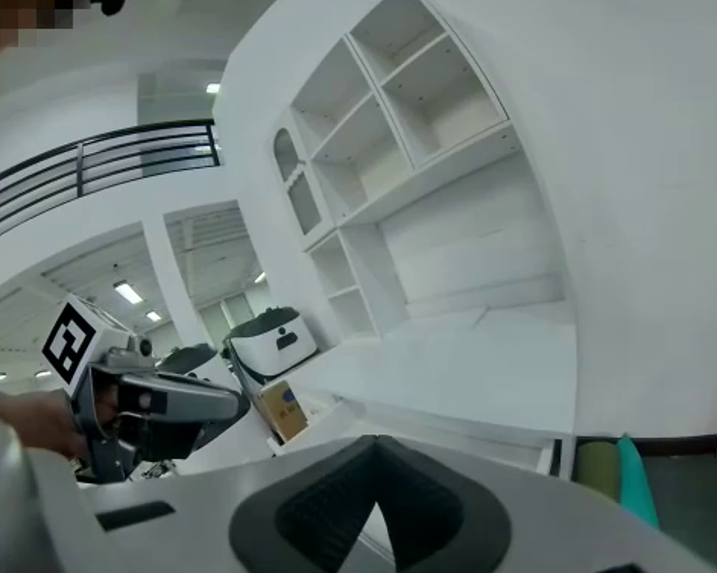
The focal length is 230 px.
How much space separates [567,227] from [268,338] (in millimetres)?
1586

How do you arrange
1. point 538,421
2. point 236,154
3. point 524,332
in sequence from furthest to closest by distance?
1. point 236,154
2. point 524,332
3. point 538,421

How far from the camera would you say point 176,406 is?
144 mm

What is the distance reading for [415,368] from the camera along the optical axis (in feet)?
1.878

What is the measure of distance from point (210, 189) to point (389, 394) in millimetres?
2707

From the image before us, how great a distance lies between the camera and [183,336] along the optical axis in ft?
5.776

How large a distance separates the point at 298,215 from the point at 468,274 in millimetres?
831

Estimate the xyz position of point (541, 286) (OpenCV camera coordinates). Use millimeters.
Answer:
(613, -19, 641)

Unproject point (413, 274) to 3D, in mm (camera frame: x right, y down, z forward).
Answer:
(255, -59, 1044)

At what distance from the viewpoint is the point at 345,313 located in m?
1.182

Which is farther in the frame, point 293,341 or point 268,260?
point 268,260

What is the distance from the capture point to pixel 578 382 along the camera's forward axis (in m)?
0.268

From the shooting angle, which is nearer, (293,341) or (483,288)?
(483,288)

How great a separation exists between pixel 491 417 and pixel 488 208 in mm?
701

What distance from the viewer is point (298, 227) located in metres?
1.136

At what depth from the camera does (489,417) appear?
0.294 m

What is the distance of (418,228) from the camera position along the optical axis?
96.4cm

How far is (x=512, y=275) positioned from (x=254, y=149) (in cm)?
209.7

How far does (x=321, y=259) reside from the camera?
1.173m

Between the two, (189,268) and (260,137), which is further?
(189,268)

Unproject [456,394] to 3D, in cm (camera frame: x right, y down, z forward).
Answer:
(19.2, 20.9, 39.1)

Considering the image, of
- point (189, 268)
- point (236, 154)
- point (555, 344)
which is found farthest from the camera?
point (189, 268)

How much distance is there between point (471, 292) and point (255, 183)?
1.942m
